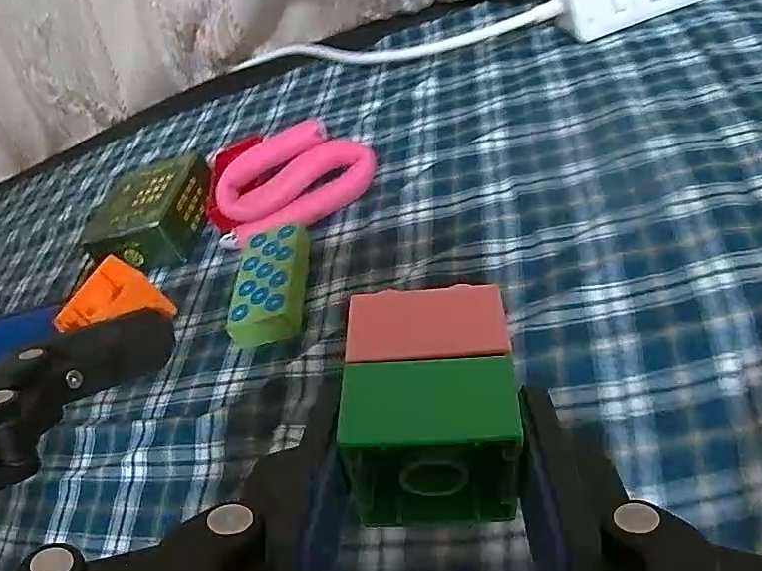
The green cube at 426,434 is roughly 0.031 m across.
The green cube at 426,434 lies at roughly 0.100 m from the camera.
